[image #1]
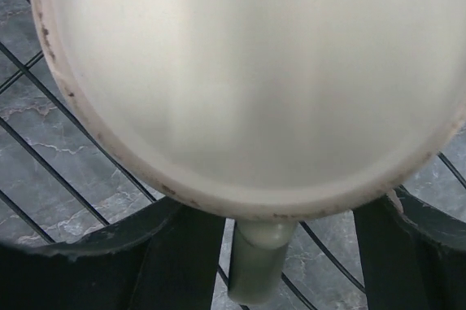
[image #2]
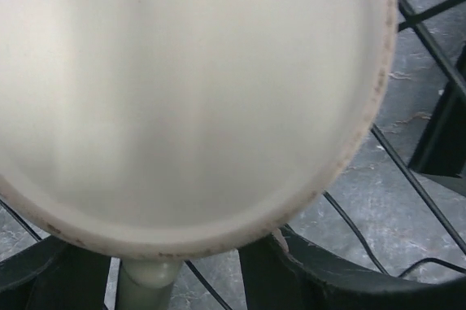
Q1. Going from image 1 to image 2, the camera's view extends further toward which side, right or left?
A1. right

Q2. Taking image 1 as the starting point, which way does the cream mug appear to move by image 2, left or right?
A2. left

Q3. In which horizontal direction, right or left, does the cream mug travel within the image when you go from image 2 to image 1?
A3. right

